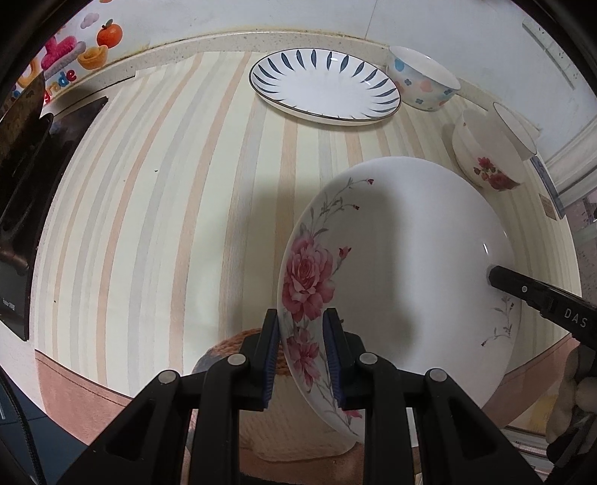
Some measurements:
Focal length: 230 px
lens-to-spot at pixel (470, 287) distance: 15.5 centimeters
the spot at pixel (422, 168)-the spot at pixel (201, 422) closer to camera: The spot at pixel (201, 422)
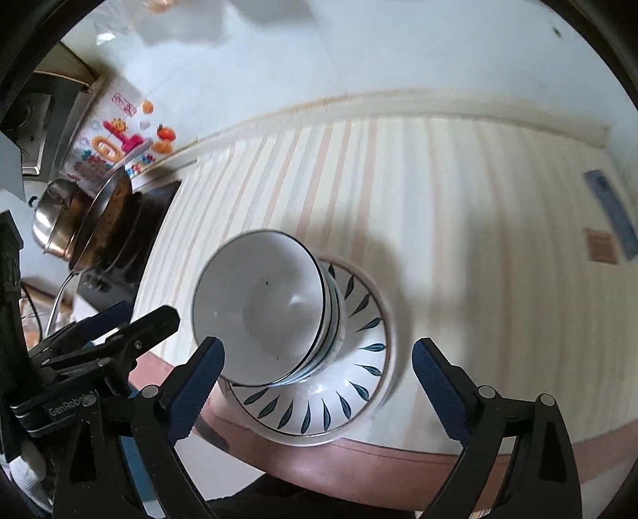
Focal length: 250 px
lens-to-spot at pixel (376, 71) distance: 27.8 centimeters
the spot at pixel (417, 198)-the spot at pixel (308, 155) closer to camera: The spot at pixel (417, 198)
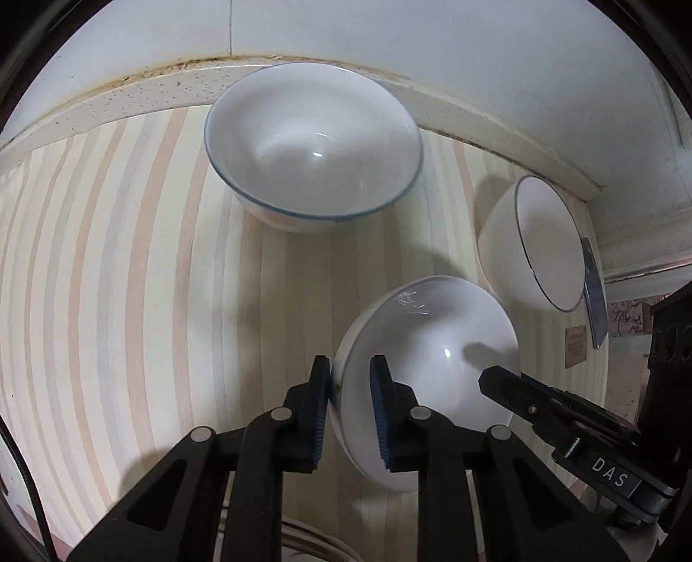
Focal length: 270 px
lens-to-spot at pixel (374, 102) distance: 14.1 centimeters
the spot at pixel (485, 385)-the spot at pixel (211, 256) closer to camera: The spot at pixel (485, 385)
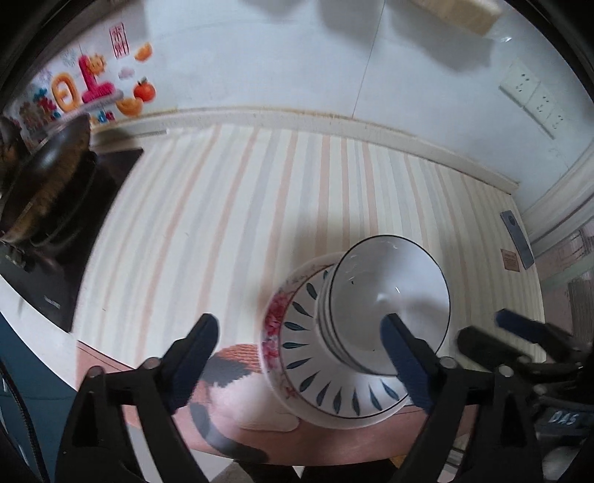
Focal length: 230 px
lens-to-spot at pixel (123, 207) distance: 32.2 centimeters
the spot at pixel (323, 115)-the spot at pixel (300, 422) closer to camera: The spot at pixel (300, 422)
